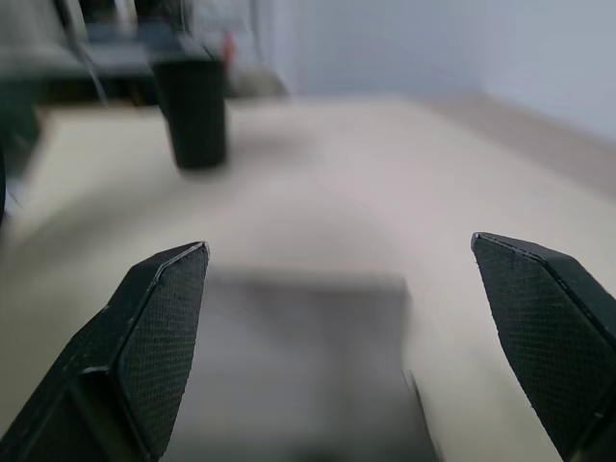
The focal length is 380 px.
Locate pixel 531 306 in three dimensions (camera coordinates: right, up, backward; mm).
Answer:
(46, -15, -75)

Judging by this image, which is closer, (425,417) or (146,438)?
(146,438)

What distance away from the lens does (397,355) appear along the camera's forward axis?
221 mm

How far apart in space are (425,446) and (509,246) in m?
0.13

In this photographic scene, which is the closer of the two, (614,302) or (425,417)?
(614,302)

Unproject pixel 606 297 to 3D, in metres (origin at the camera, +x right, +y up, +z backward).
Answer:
(0.052, -0.012, -0.065)

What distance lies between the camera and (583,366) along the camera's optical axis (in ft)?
0.20

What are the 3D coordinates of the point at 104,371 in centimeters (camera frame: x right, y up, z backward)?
(-2.9, -2.0, -5.4)

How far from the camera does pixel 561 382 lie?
67 millimetres

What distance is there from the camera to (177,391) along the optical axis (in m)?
0.08

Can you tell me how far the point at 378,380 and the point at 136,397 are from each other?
0.17 m

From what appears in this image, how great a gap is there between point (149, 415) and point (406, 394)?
0.549 feet

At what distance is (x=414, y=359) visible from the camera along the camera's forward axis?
21.7cm

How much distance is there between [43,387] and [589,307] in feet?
0.28

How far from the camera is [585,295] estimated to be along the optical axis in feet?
0.21

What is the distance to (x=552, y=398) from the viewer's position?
6.8 centimetres

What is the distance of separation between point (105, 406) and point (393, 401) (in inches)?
6.72

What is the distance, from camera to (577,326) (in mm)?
63

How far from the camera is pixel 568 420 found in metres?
0.07

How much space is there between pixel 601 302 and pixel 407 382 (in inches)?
6.28
